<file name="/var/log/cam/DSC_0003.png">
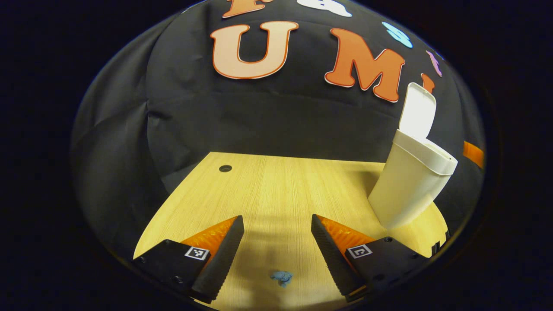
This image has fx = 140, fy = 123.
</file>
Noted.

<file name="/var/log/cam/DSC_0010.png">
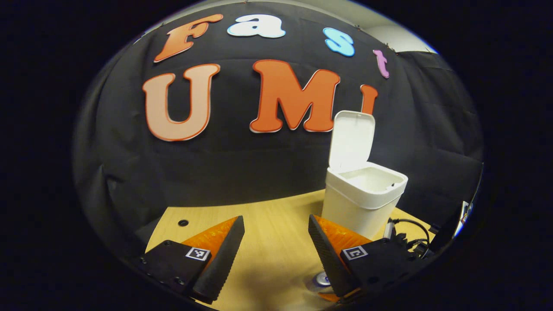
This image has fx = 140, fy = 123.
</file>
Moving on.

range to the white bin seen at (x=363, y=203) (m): 0.25
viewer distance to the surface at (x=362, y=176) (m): 0.44
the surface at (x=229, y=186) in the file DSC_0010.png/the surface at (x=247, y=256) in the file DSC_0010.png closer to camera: surface at (x=247, y=256) in the file DSC_0010.png
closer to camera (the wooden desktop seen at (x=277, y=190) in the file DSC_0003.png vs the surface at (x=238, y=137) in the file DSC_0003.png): wooden desktop seen at (x=277, y=190) in the file DSC_0003.png
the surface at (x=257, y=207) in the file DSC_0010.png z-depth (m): 0.61
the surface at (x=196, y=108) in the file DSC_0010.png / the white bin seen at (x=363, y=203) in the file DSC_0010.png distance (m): 0.60
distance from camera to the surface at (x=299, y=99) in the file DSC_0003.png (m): 0.46
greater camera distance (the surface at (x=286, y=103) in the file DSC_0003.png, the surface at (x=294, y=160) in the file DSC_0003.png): surface at (x=294, y=160) in the file DSC_0003.png
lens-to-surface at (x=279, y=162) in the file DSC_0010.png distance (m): 0.60
